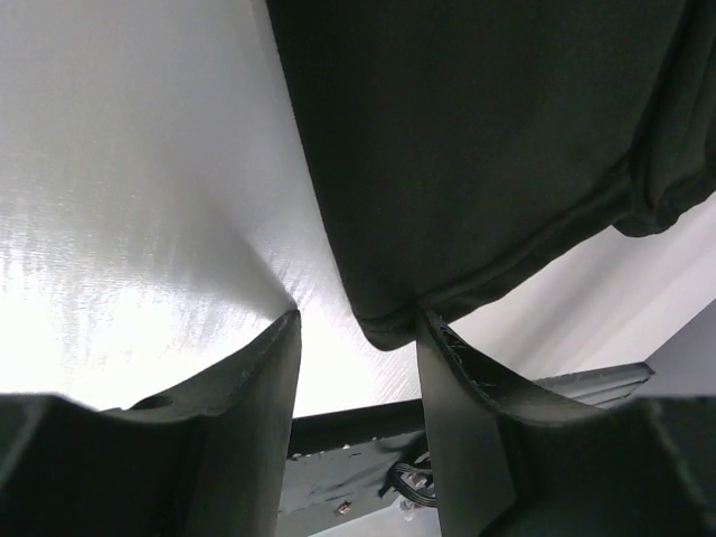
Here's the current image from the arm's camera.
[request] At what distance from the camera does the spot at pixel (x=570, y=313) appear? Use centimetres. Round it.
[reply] 27 centimetres.
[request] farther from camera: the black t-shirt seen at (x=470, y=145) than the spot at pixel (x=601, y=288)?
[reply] No.
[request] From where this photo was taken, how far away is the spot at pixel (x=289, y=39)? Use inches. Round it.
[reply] 3 inches.
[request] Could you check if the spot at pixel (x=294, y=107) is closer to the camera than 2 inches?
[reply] No.
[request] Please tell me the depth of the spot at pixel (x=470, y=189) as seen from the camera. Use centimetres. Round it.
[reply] 14 centimetres.
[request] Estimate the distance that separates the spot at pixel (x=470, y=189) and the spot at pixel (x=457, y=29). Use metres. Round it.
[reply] 0.05 metres.
